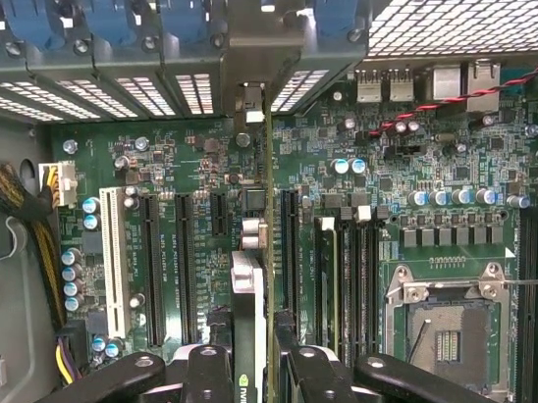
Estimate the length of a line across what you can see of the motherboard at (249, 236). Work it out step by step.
Actual span ≈ 27.7 cm
Opposite edges: (59, 229), (519, 247)
Apparent span = √((519 - 59)² + (247 - 229)²) = 460 px
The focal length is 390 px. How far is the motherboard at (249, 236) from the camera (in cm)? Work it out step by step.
Depth = focal length × actual span / apparent span = 390 × 27.7 / 460 = 23.5 cm
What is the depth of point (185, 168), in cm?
22.6
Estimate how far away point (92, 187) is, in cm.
22.6
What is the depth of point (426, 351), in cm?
23.5
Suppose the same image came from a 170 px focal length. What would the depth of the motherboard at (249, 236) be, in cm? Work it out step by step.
Depth = focal length × actual span / apparent span = 170 × 27.7 / 460 = 10.2 cm
